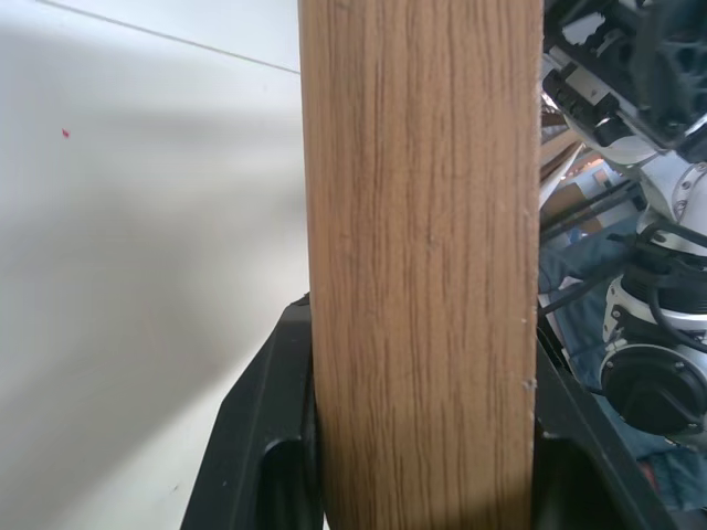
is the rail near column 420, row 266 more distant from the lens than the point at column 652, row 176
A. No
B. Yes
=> A
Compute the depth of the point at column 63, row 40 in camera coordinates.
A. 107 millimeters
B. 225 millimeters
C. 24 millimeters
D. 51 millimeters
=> B
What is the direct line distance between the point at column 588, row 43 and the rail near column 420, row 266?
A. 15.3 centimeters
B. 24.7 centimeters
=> A
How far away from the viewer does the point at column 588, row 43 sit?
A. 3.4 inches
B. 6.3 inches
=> B
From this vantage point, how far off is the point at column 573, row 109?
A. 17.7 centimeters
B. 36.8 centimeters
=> A
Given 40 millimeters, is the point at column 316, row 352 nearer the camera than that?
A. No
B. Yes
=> A
